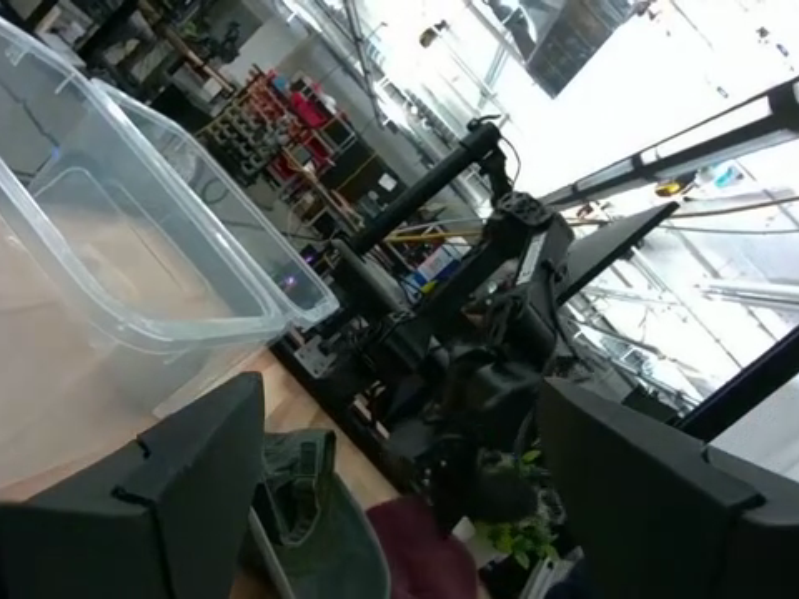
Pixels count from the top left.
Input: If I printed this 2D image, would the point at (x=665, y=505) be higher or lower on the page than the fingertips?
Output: lower
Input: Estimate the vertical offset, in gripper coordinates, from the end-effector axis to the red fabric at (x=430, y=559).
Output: 13 inches down
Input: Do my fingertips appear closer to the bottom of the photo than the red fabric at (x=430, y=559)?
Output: no
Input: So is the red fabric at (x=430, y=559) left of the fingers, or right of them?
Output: right
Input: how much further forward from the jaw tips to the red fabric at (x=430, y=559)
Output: approx. 11 inches
